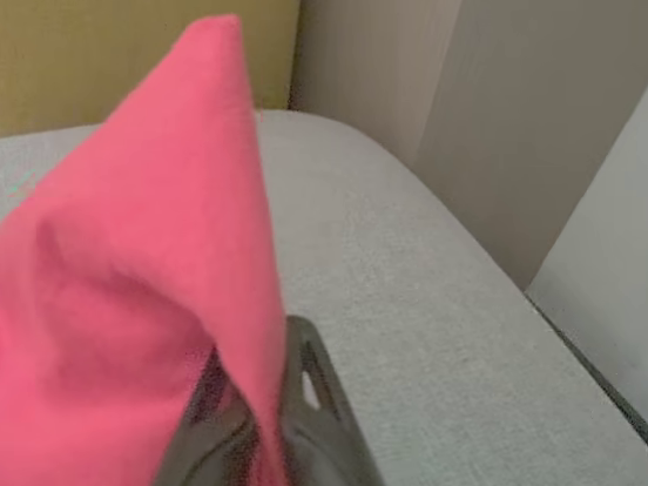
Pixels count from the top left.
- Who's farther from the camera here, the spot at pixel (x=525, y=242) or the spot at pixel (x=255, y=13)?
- the spot at pixel (x=525, y=242)
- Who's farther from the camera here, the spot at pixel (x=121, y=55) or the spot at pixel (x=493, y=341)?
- the spot at pixel (x=121, y=55)
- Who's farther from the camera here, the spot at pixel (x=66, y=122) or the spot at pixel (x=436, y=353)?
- the spot at pixel (x=66, y=122)
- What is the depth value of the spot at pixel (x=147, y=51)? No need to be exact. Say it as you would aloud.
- four hundred fifty-eight millimetres
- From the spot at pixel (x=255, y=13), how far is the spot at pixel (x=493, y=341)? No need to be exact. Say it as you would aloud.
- three hundred forty-three millimetres
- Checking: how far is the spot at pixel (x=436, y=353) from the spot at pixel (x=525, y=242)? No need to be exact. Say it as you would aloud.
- three hundred ninety-three millimetres
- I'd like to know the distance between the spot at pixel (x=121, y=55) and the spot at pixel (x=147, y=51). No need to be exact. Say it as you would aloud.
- twenty-one millimetres
